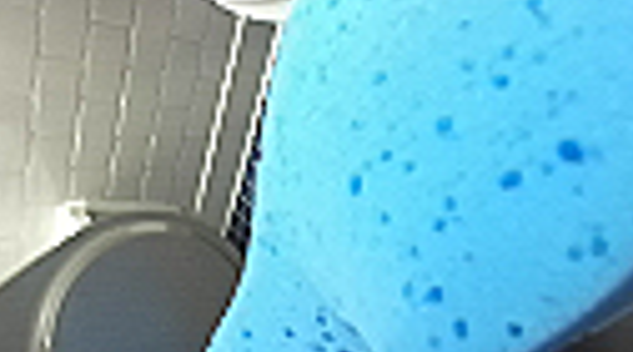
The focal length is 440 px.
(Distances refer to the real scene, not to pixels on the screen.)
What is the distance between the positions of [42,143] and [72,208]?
6.35 inches

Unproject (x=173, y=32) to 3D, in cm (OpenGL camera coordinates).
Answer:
(-31.2, 31.4, -98.9)

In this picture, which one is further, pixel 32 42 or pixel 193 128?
pixel 193 128

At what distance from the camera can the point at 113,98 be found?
3.182 ft

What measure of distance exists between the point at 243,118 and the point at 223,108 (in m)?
0.073

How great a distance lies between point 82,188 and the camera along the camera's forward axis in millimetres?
1023

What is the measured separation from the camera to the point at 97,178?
40.59 inches

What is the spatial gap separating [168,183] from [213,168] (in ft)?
0.413

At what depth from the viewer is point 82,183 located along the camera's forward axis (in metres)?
1.018

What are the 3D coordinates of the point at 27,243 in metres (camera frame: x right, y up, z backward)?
(-0.633, -0.150, -1.000)

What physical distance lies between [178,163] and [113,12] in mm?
386

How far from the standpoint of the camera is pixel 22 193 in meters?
0.947

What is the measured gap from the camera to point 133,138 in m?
1.039

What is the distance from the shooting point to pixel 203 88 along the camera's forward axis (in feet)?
3.598

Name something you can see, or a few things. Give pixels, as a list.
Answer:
- sponge (499, 158)

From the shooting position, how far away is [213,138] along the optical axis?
117.5cm

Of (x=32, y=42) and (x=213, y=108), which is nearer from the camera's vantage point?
(x=32, y=42)
